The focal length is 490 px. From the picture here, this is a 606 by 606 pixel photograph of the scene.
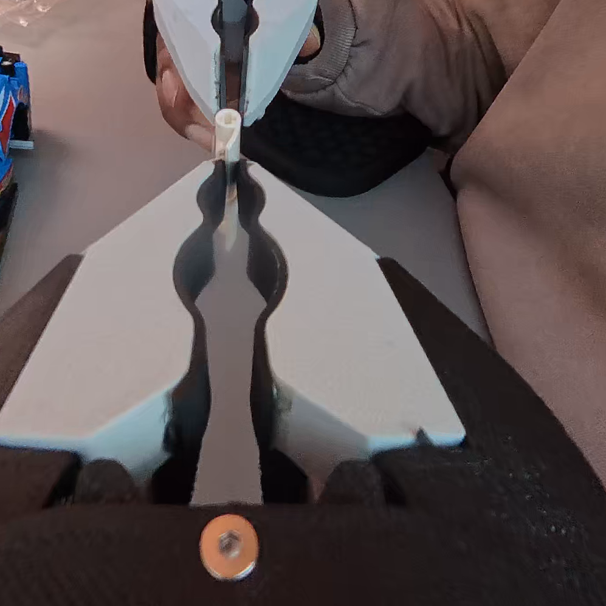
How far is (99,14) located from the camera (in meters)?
0.444

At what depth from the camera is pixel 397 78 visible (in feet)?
1.149

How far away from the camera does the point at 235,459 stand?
0.203 metres

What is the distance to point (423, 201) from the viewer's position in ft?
1.206

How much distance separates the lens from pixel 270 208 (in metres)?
0.109

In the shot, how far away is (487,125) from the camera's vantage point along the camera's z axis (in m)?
0.329

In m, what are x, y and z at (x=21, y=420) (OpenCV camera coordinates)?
(-0.038, 0.015, 0.065)

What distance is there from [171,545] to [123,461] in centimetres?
1.8

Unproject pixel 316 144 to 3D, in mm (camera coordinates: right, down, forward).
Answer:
(8, -118, 344)

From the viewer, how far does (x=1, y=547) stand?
0.052 metres

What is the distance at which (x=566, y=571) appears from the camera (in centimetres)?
6.3

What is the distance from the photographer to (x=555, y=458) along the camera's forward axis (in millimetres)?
73

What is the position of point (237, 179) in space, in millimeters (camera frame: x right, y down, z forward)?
(-18, -34, 123)

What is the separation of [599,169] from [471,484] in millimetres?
237
